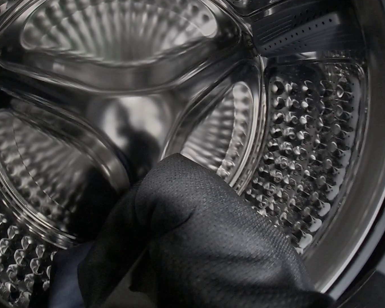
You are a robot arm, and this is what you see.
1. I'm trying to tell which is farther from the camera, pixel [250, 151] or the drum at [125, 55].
pixel [250, 151]
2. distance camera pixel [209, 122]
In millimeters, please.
~225 millimeters
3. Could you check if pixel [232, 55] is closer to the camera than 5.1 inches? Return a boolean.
false
